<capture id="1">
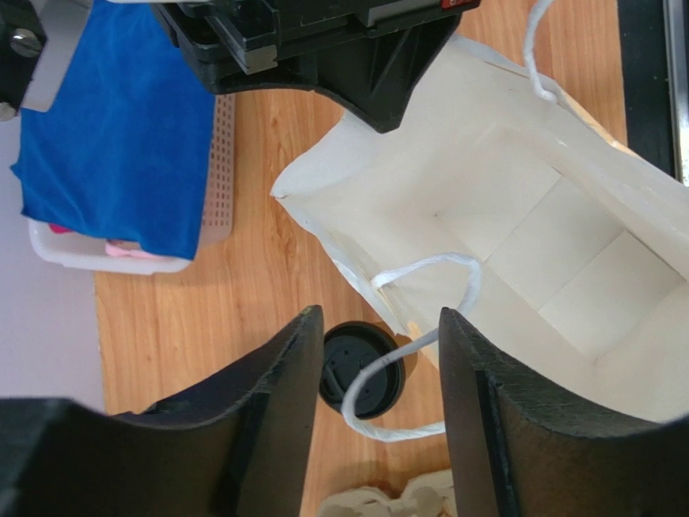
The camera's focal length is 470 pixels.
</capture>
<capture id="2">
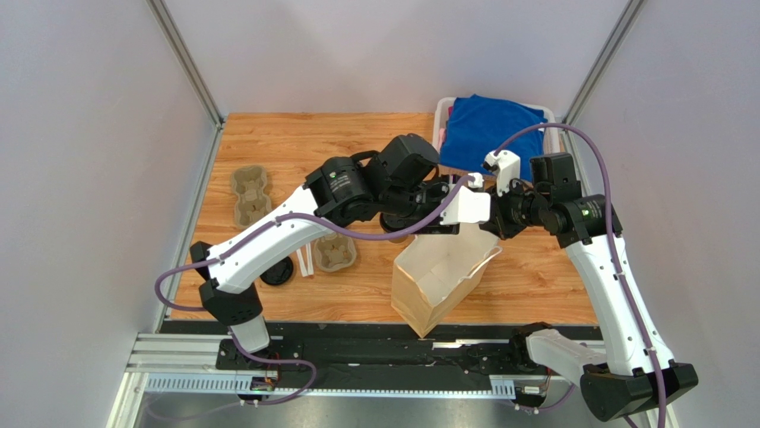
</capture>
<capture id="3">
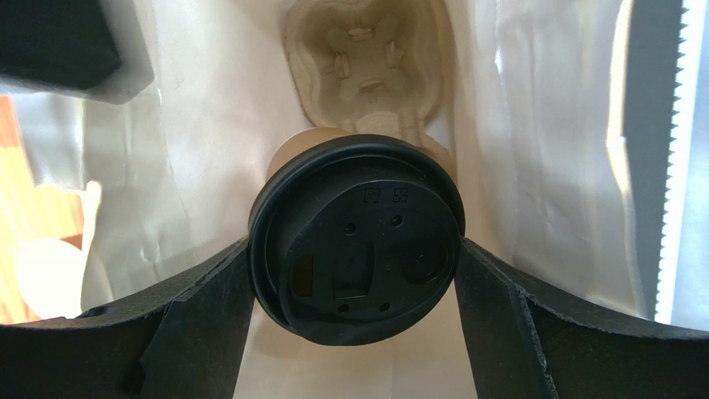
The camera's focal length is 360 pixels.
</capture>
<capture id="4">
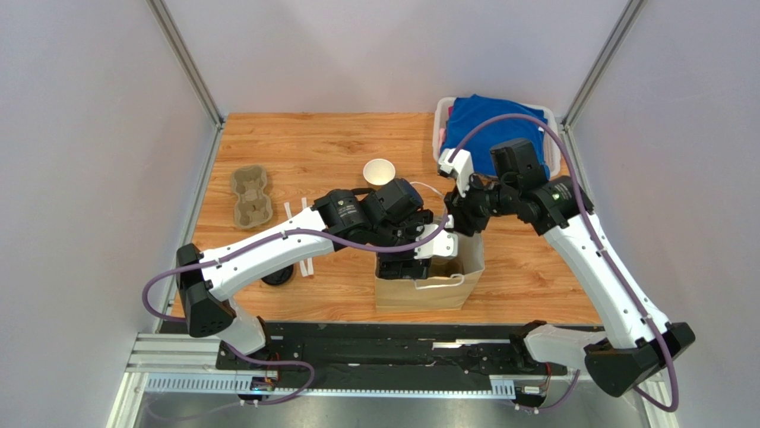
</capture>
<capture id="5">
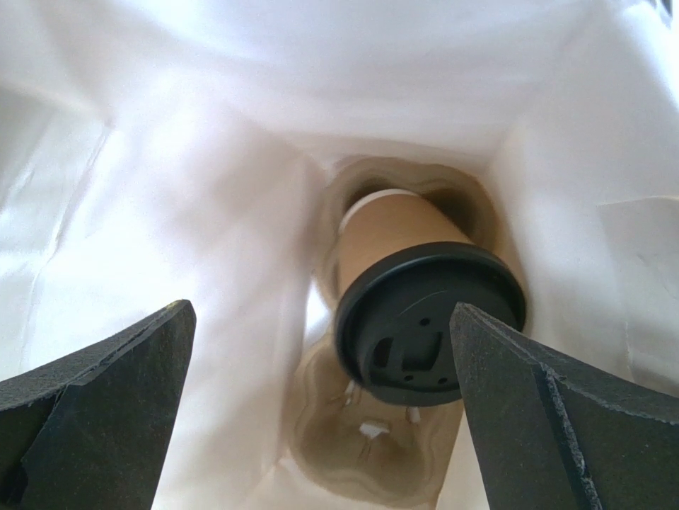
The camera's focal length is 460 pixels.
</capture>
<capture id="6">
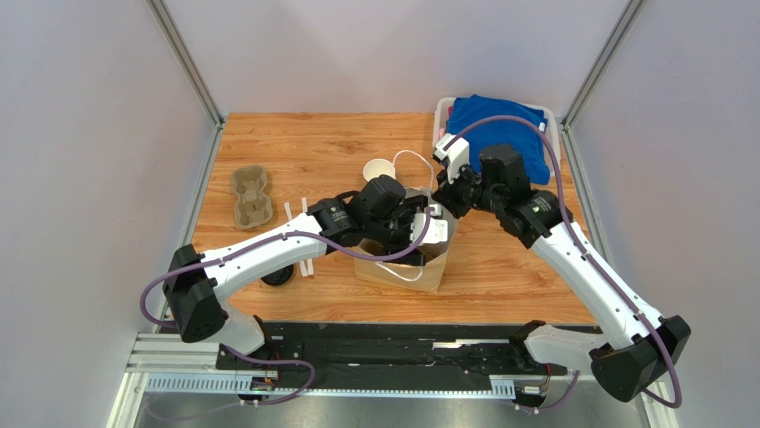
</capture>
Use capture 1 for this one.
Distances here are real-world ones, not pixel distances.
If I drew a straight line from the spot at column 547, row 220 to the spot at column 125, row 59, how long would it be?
About 0.446 metres, straight-line.
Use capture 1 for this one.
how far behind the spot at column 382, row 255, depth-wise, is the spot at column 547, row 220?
0.119 metres farther.
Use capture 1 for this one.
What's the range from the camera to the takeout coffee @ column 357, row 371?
Approximately 0.409 metres.
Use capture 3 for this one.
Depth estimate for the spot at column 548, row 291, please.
Somewhere near 0.091 metres.
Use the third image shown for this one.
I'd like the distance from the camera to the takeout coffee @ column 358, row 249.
It's roughly 0.124 metres from the lens.
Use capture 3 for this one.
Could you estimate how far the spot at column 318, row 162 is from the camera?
It's roughly 0.122 metres from the lens.
